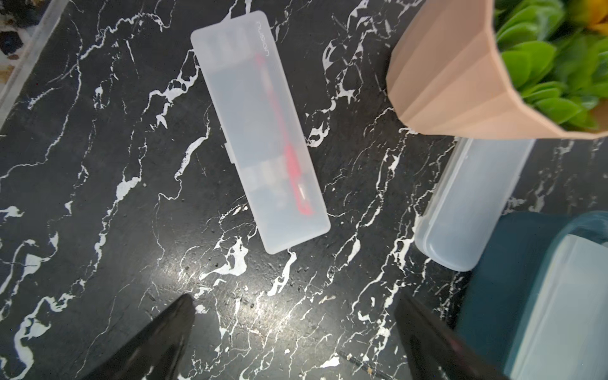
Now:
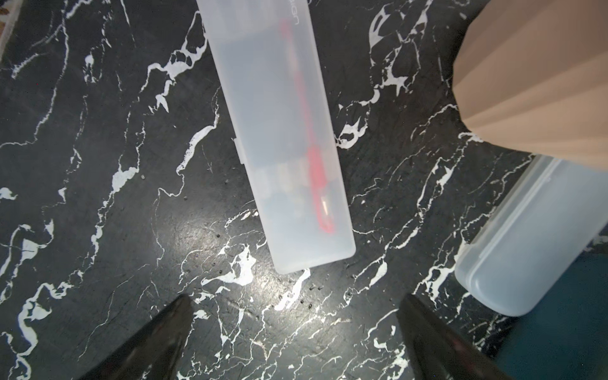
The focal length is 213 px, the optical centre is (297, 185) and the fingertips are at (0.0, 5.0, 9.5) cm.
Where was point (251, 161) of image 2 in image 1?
[240, 160]
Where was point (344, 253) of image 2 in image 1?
[321, 230]
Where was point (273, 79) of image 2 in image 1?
[253, 96]
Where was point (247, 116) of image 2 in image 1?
[235, 126]
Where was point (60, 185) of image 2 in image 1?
[67, 199]
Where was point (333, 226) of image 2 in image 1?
[310, 208]
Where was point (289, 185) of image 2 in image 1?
[272, 178]
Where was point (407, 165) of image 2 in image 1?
[364, 156]
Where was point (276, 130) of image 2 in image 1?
[258, 134]
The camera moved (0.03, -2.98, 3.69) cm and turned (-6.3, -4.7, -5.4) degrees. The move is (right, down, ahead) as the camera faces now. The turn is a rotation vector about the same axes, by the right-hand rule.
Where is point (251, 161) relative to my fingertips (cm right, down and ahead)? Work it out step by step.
Same point in image 1: (240, 160)
Lens distortion: small
Without the rotation = (240, 160) rotated by (6.3, 4.7, 5.4) degrees = (261, 132)
Shift in y = 132 - 161 = -29 px
Pixels from centre = 132 - 185 = -53 px
Depth = (focal length · move down - pixels from centre · move ahead) / shift = (213 · (-2.98) - (-53) · 3.69) / (-29) = (-634.74 - (-195.57)) / (-29) = -439.17 / (-29) = 15.1 cm
Right of the camera = (x - centre x) · depth / focal length = (251 - 297) · 15.1 / 213 = -3.3 cm
Down from the camera = (y - centre y) · depth / focal length = (161 - 185) · 15.1 / 213 = -1.7 cm
From the fingertips = (right, down, depth) - fingertips = (-3.3, -1.7, 15.1) - (0.0, 5.0, 9.5) = (-3.3, -6.7, 5.6) cm
Between the fingers? no
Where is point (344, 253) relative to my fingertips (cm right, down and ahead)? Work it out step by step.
Same point in image 1: (321, 230)
Lens distortion: small
Without the rotation = (321, 230) rotated by (6.3, 4.7, 5.4) degrees = (335, 209)
Shift in y = 209 - 253 = -44 px
Pixels from centre = 209 - 185 = 24 px
Depth = (focal length · move down - pixels from centre · move ahead) / shift = (213 · (-2.98) - 24 · 3.69) / (-44) = (-634.74 - 88.56) / (-44) = -723.3 / (-44) = 16.4 cm
Right of the camera ≈ 3.6 cm
Down from the camera ≈ 4.9 cm
From the fingertips = (right, down, depth) - fingertips = (3.6, 4.9, 16.4) - (0.0, 5.0, 9.5) = (3.6, -0.1, 6.9) cm
Between the fingers? no
